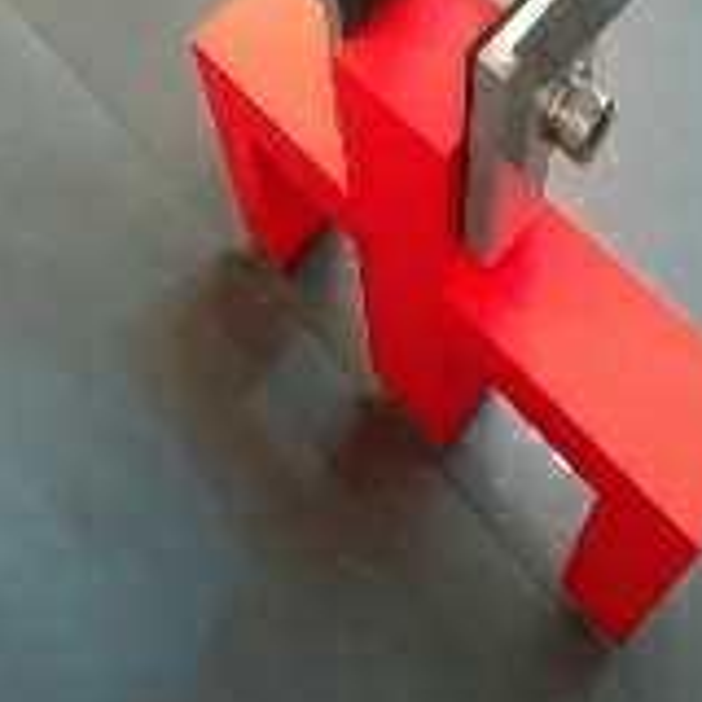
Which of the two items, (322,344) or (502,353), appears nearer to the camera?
(502,353)

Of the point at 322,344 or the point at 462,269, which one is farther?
the point at 322,344

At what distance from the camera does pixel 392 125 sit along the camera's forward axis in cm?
13.8

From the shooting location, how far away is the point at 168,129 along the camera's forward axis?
10.69 inches

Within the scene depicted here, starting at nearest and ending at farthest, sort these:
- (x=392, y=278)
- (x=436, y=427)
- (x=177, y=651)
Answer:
(x=177, y=651), (x=392, y=278), (x=436, y=427)

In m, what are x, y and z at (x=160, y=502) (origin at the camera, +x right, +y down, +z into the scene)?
(-0.039, 0.023, 0.145)

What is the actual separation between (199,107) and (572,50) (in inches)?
7.57

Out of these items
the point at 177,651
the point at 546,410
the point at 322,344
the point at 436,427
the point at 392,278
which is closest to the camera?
the point at 177,651

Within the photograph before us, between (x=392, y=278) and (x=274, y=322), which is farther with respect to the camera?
(x=274, y=322)

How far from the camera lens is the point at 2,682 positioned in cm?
10.9

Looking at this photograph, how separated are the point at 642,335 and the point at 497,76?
6.2 cm

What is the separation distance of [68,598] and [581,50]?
0.113 m

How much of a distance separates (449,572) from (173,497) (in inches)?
2.78

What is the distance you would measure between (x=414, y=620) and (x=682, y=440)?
6.6cm

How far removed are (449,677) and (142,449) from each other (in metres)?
0.077

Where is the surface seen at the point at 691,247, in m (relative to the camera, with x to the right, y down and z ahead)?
(0.121, -0.027, 0.233)

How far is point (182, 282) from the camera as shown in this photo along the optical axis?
20.6cm

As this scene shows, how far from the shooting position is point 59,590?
0.123m

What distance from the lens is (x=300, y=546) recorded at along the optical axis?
0.156m

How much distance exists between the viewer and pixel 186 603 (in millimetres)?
132

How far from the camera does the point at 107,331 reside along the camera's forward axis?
174 mm

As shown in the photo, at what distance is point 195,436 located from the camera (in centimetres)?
16.3

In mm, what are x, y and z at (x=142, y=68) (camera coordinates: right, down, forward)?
(-86, -88, 284)
